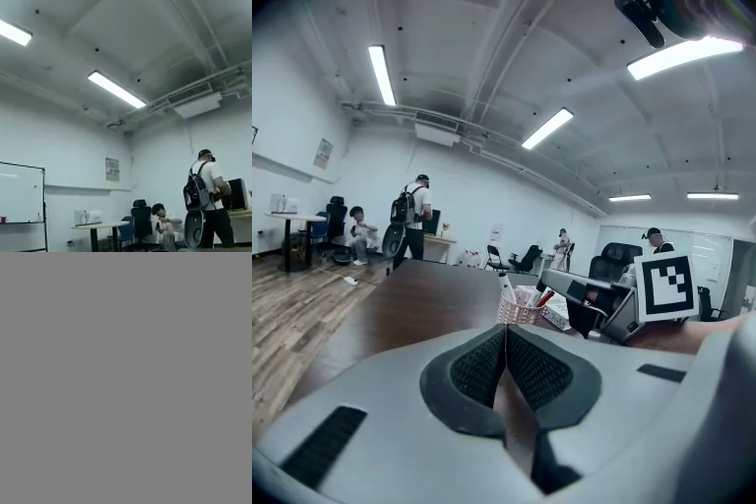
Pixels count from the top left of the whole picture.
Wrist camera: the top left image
Depth estimate for the point at <164, 188>, please. In feet, please. Answer in JSON.

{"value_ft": 12.7}

Which is farther out, the point at <47, 242> or the point at <209, 231>? Answer in JSON.

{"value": "point at <47, 242>"}

If I'm looking through this camera, how far away is the point at <52, 229> in feet? Answer in JSON.

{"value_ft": 9.2}

Can you tell how far the point at <31, 173> is from the camera in feet? Answer in JSON.

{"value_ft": 9.2}

Distance of the point at <127, 15> from the lens in feet? Answer in JSON.

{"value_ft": 8.3}

I'd like the distance from the camera to the point at <168, 38>. In feet, please. Answer in JSON.

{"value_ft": 9.5}

